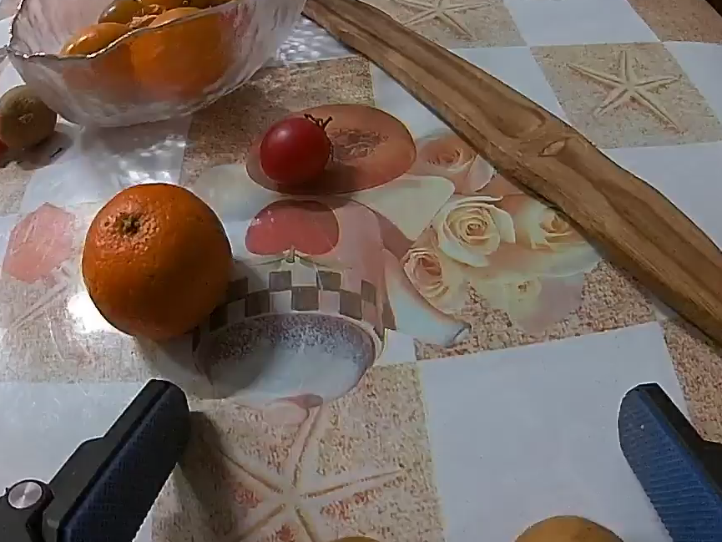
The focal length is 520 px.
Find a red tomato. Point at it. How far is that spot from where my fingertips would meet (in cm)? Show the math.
Where the fingertips would meet: pixel (400, 371), depth ~ 13.1 cm
Red tomato: pixel (296, 147), depth ~ 14.2 cm
Ahead = object depth - fingertip depth = 14.2 - 13.1 = 1.1 cm
Right of the fingertips ~ -2.9 cm
Down from the fingertips ~ -6.0 cm
Straight-line distance = sqrt(ahead**2 + right**2 + down**2) = sqrt(1.1**2 + (-2.9)**2 + (-6.0)**2) = 6.8 cm
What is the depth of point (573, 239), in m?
0.14
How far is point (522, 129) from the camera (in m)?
0.15
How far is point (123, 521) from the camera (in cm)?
7.3
